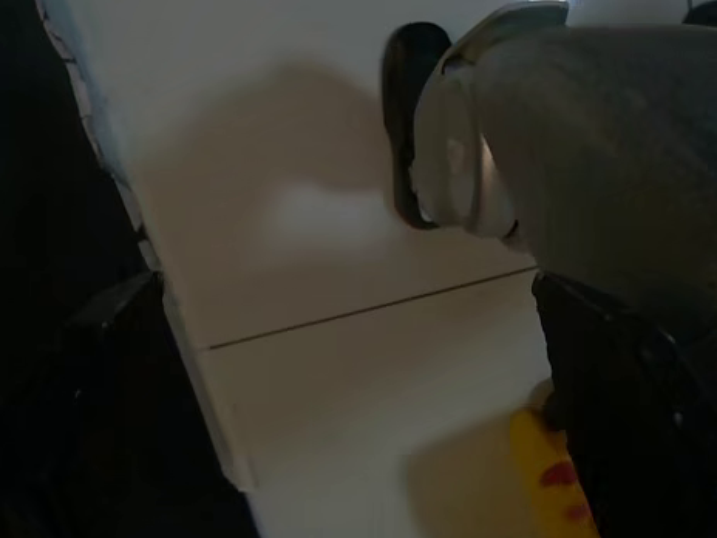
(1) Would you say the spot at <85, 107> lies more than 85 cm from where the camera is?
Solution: No
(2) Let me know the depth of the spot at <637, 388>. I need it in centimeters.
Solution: 7.8
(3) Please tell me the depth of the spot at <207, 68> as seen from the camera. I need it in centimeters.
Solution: 51.1
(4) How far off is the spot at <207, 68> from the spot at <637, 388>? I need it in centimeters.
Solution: 49.8
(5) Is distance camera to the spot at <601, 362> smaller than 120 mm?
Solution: Yes
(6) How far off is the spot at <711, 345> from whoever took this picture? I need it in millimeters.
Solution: 99
